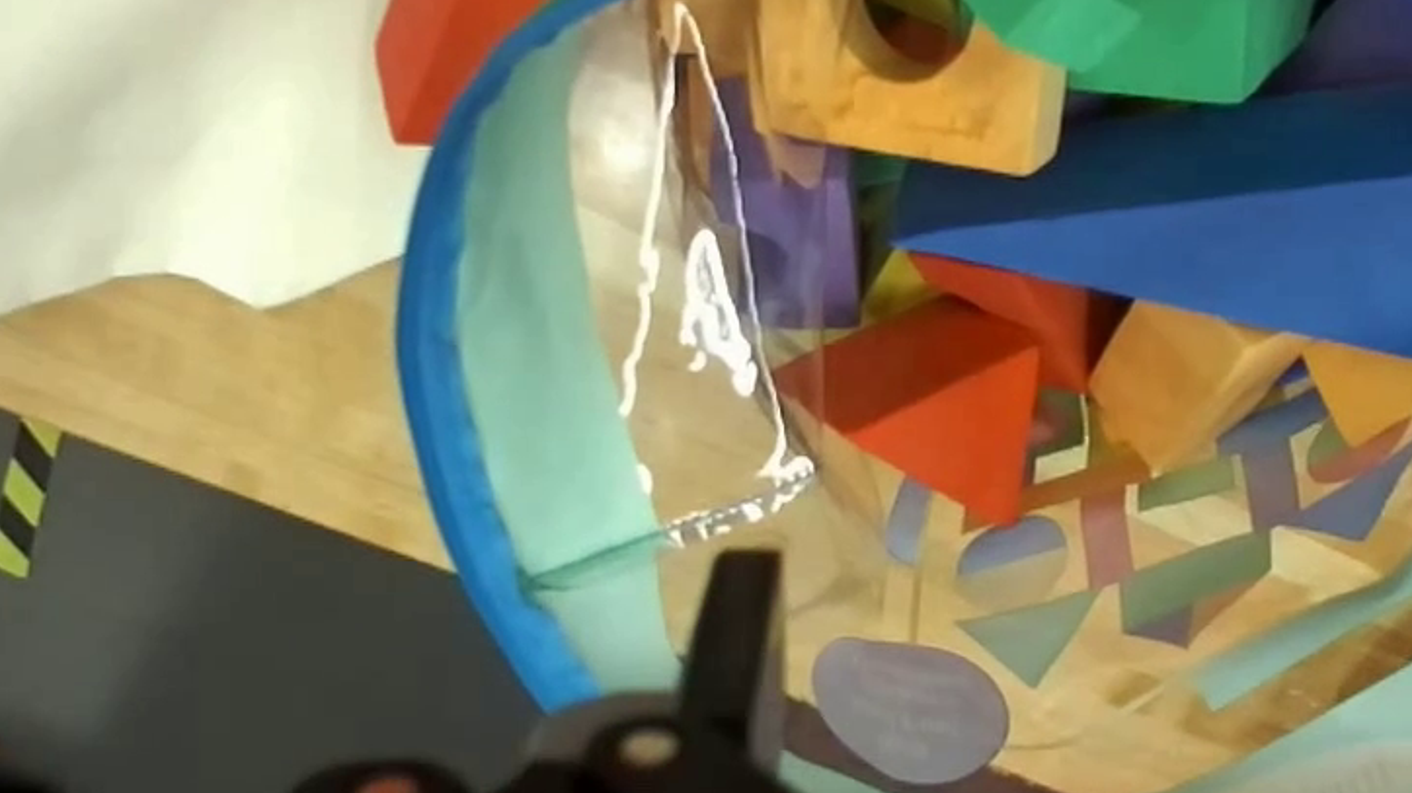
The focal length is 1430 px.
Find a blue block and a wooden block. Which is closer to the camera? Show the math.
Blue block: at (1284, 211), depth ≈ 34.5 cm
Wooden block: at (1190, 367), depth ≈ 40.7 cm
Compare the depths: 34.5 < 40.7
Closer to the camera: blue block
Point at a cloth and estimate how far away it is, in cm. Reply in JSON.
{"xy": [28, 6], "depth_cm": 42.4}
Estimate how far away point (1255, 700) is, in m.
0.392
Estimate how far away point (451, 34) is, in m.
0.404
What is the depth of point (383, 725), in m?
2.182
